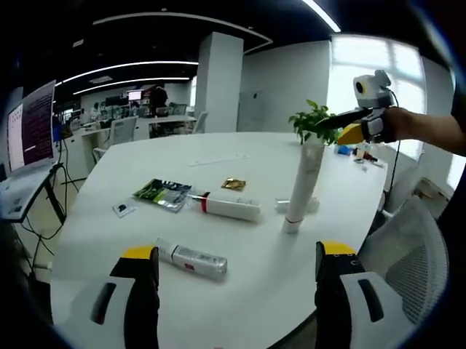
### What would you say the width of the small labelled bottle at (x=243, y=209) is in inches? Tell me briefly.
In reality, the small labelled bottle at (x=243, y=209) is 1.7 in wide.

